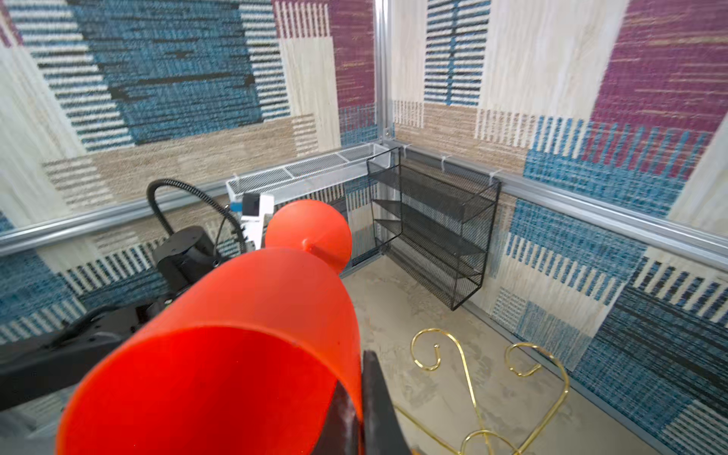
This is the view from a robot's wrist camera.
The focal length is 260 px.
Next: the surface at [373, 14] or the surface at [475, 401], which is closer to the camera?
surface at [475, 401]

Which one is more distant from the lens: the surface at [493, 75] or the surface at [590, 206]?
surface at [493, 75]

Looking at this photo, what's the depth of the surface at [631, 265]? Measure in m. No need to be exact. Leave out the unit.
0.45

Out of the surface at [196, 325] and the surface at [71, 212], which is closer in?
surface at [196, 325]

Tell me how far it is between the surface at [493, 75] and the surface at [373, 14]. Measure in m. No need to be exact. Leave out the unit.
0.37

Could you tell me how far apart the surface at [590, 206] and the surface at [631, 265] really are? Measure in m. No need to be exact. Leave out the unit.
0.14

